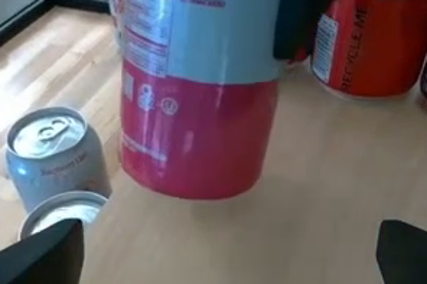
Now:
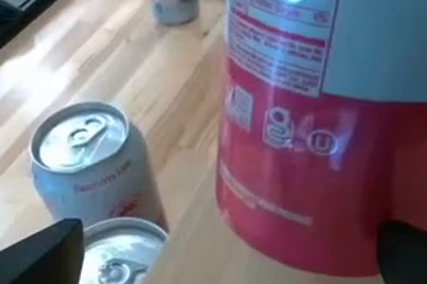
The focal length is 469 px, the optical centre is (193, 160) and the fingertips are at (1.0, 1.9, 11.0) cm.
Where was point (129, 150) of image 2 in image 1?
[85, 145]
